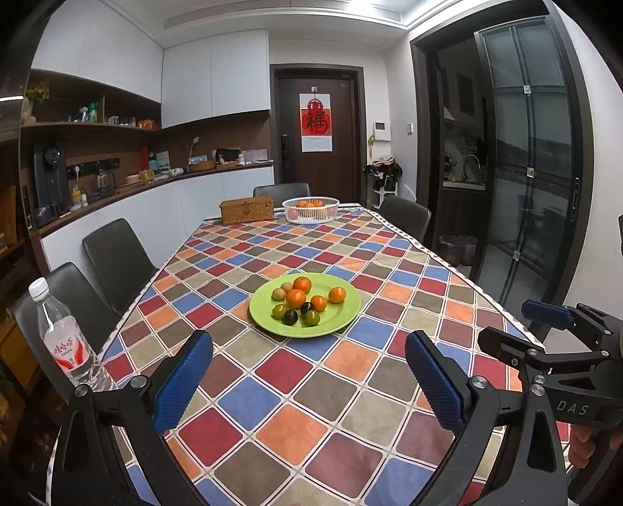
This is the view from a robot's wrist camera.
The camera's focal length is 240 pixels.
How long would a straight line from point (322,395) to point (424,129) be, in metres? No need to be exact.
It comes to 2.18m.

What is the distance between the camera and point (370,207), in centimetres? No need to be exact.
Roughly 251cm from the viewpoint.

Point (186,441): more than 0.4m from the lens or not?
Nope

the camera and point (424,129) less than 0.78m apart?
Nope

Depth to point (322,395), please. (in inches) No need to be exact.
12in or so.

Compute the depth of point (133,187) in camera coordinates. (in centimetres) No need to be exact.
Point (133,187) sits about 131cm away.

